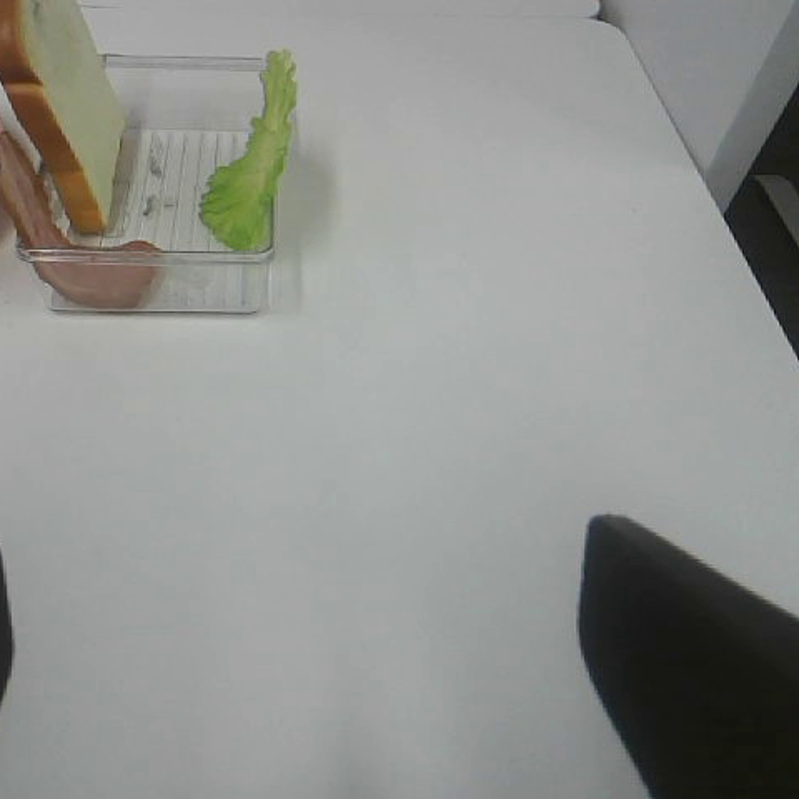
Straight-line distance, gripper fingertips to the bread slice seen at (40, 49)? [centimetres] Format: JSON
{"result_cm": 38.1}

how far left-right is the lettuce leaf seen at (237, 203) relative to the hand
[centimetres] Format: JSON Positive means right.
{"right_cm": -1.9}

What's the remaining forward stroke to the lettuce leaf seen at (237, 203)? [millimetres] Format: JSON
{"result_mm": 391}

